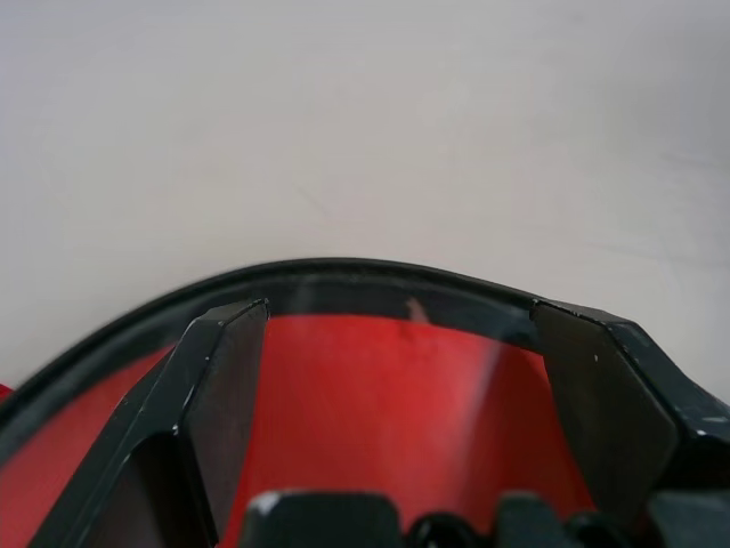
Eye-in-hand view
Looking through the camera, the point at <602, 393> is about 7.3 centimeters away.
From the lens, the point at <295, 329> is about 11.3 centimeters away.
The point at <349, 305> sits 11.5 centimeters from the camera.
The scene depth at the point at <427, 428> is 9.8 centimeters.
Taking depth into account, the point at <391, 404> and the point at <267, 333> are 3.6 centimeters apart.
Comparing the point at <541, 445> and the point at <267, 333>, the smaller distance from the camera belongs to the point at <541, 445>.
The estimated distance from the point at <349, 305> to the point at <541, 445> is 5.4 centimeters.
The estimated depth of the point at <391, 404> from the camera is 10.1 centimeters.
